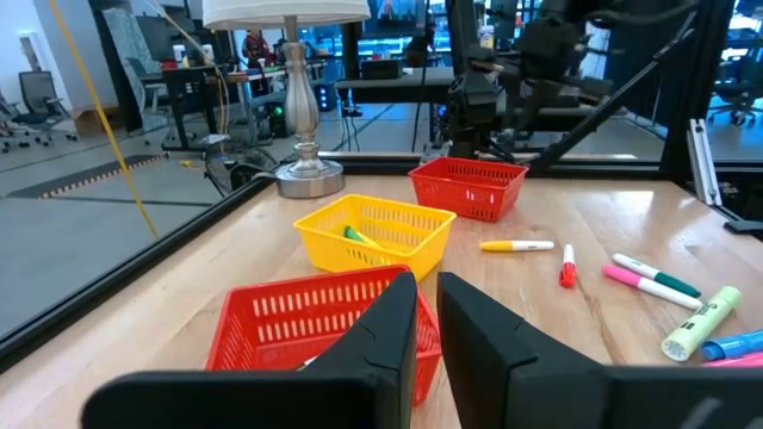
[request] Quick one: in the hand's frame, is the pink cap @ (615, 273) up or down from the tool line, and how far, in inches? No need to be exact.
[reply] Down 5 inches.
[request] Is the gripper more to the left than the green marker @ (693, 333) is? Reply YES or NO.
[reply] YES.
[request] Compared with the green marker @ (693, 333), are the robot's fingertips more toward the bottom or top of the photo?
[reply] Top.
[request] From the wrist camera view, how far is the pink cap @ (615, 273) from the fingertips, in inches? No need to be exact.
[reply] About 15 inches.
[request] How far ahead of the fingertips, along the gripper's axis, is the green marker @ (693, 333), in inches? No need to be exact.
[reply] About 6 inches.
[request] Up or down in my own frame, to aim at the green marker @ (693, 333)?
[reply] Down.
